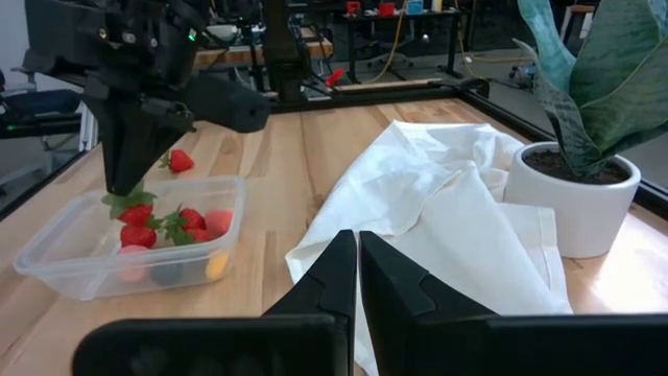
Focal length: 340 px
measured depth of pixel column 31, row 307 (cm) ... 29
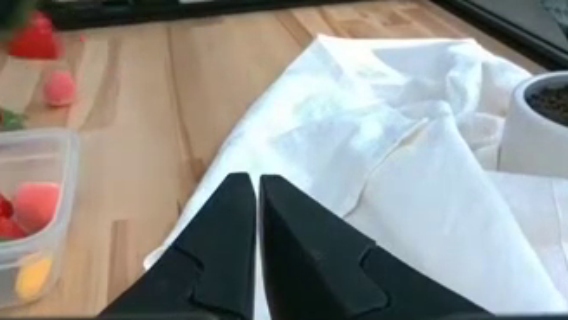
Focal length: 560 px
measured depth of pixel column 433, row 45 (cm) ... 57
